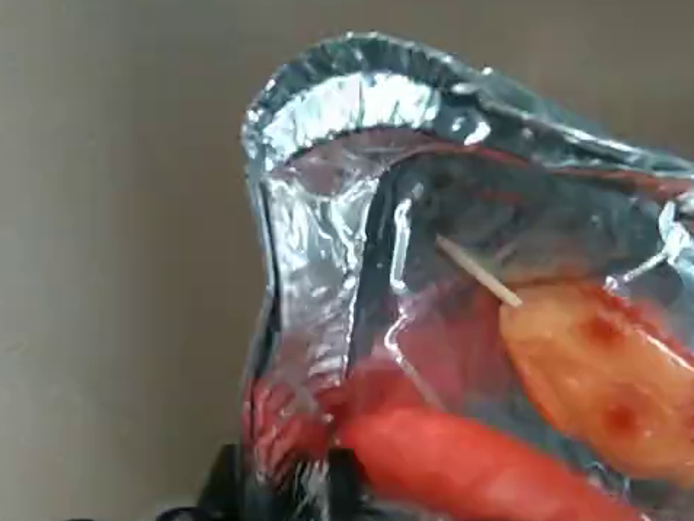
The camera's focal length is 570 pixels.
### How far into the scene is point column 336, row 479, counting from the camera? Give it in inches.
5.0

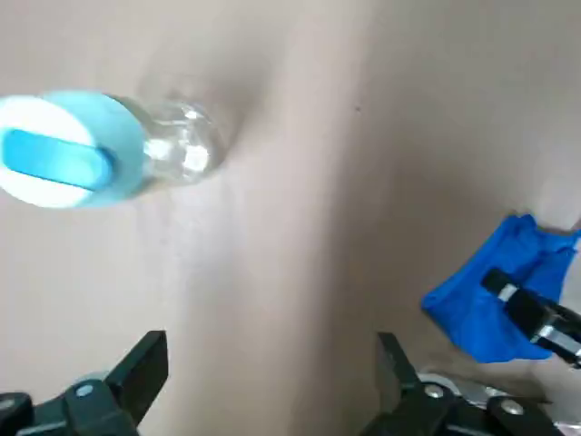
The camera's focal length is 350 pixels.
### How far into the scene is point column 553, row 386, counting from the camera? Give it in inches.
16.0

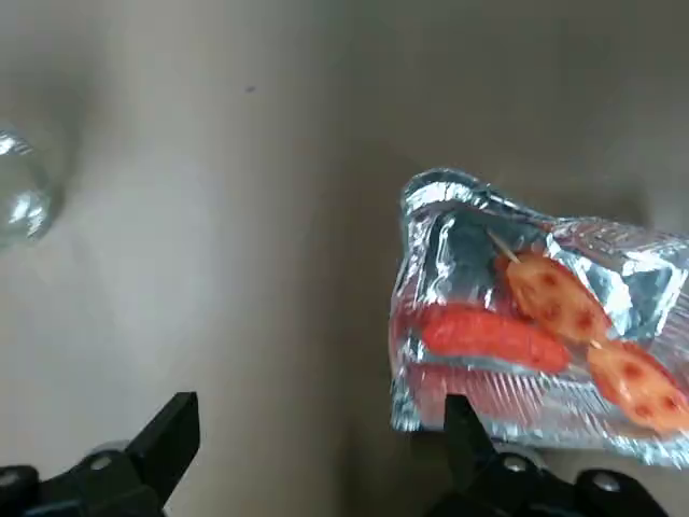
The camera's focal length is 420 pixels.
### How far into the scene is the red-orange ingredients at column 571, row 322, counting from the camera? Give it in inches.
9.4

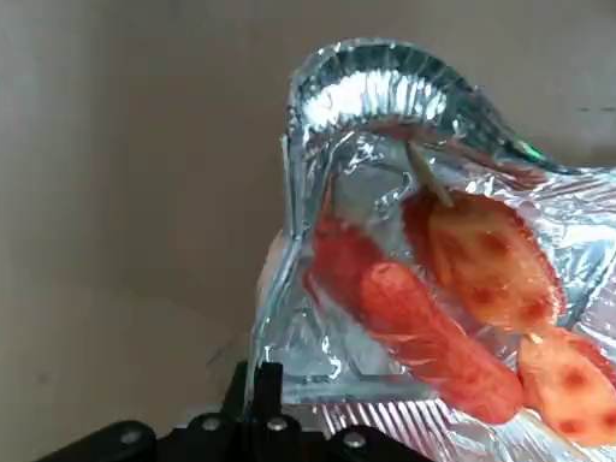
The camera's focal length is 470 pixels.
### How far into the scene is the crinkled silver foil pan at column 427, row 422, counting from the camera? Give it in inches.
6.7

